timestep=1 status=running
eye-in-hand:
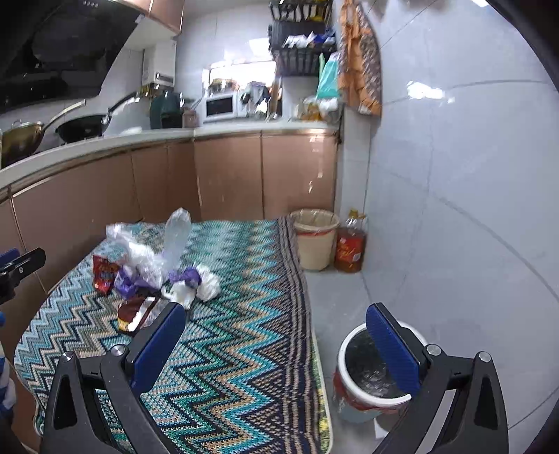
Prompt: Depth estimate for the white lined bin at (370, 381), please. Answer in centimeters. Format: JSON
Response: {"result_cm": 47.5}

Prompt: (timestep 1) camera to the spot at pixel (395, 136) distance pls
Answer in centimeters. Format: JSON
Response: {"result_cm": 65.2}

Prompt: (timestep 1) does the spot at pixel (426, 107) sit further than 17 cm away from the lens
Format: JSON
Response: {"result": true}

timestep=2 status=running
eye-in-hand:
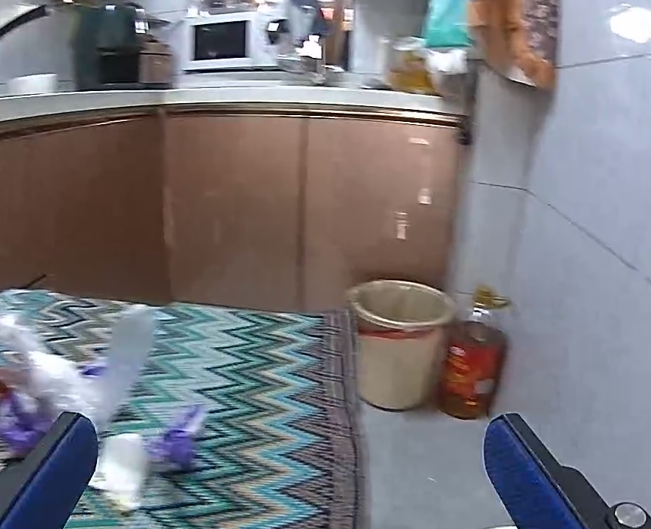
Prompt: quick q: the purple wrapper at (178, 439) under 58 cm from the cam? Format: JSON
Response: {"result": true}

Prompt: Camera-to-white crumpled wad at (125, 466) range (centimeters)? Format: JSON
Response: {"result_cm": 33.6}

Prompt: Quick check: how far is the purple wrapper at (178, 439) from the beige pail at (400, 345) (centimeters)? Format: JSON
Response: {"result_cm": 80.3}

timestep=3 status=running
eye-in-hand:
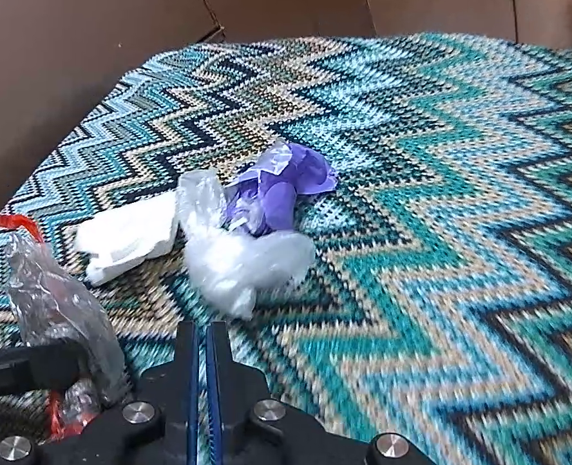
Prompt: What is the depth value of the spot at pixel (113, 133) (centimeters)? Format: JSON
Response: {"result_cm": 35.1}

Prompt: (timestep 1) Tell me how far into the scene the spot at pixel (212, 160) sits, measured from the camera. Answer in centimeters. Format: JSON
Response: {"result_cm": 126.3}

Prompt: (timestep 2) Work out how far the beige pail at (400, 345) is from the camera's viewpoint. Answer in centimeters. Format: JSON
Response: {"result_cm": 110.1}

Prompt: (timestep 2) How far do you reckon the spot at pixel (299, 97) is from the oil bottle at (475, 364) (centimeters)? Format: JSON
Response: {"result_cm": 87.0}

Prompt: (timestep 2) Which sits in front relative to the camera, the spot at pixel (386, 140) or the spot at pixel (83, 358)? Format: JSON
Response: {"result": "spot at pixel (83, 358)"}

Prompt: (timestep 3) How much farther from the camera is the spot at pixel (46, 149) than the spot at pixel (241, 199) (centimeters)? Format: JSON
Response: {"result_cm": 25.7}

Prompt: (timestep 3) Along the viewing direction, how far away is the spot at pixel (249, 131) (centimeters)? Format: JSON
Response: {"result_cm": 27.5}

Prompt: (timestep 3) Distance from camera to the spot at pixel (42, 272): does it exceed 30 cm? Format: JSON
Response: {"result": false}

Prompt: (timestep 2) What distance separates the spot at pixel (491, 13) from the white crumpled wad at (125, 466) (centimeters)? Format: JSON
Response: {"result_cm": 106.5}

